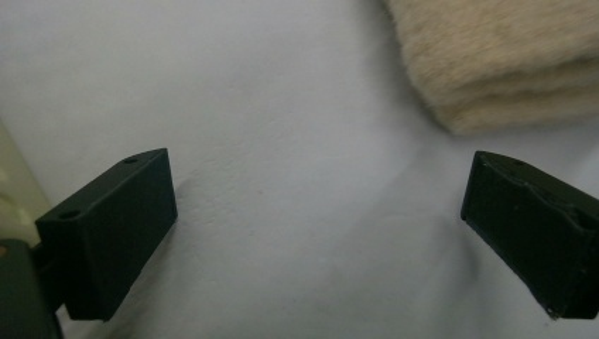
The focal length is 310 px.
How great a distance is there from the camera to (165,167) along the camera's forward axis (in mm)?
84

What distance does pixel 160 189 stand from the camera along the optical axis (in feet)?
0.27

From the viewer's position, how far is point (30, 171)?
0.10 metres

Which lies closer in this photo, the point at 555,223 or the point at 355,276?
the point at 555,223

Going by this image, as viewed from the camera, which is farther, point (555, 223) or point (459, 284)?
point (459, 284)

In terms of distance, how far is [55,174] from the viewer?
0.335 feet

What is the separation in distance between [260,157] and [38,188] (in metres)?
0.07

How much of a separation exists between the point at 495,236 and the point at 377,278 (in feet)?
0.12

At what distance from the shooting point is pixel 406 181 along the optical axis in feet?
0.36

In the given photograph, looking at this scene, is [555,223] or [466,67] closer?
[555,223]

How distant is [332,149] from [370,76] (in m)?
0.04

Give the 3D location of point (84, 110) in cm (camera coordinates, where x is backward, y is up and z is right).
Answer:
(-11.2, 2.2, -7.9)

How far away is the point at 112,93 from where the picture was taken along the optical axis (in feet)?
0.38

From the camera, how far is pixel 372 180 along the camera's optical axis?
0.11 metres

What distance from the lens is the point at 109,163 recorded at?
0.10 metres

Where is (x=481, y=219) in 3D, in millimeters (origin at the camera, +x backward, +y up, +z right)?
(-82, -13, 49)

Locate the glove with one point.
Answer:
(502,64)

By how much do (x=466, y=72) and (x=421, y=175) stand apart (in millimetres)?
37
